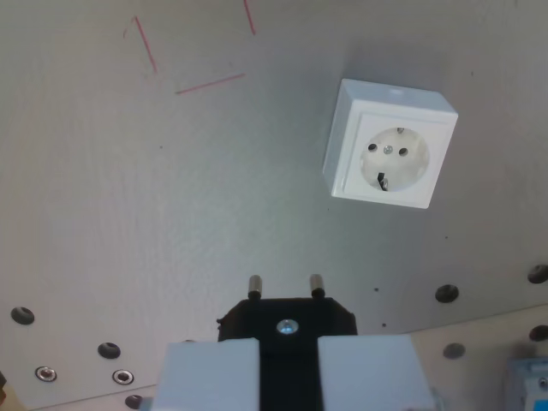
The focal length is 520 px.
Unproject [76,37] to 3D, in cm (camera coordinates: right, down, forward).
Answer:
(-12.1, -10.5, 31.6)

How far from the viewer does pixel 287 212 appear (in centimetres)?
37.2

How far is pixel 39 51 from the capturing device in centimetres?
32.0

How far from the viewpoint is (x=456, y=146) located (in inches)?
13.81

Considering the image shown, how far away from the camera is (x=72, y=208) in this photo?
1.210ft

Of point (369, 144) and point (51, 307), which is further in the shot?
point (51, 307)

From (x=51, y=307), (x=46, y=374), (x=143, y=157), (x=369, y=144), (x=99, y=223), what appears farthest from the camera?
(x=46, y=374)

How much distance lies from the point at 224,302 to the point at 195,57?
0.189 m

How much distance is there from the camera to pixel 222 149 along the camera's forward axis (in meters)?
0.349

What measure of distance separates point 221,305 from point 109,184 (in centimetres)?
12.8

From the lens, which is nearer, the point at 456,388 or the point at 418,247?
the point at 418,247

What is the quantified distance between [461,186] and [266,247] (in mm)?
146

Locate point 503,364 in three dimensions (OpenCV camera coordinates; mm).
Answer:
(192, 131, 444)

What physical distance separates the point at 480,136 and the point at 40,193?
0.994ft

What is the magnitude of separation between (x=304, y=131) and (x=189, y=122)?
0.076 m

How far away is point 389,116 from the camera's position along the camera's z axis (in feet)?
0.946

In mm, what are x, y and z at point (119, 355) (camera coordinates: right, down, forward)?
(-130, 121, 432)

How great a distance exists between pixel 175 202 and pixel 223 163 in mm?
46

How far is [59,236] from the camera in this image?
379 millimetres

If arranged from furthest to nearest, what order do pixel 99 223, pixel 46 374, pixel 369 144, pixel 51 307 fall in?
pixel 46 374 > pixel 51 307 > pixel 99 223 > pixel 369 144

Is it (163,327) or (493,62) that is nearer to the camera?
(493,62)

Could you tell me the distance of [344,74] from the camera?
1.073 feet

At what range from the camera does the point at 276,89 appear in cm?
33.1
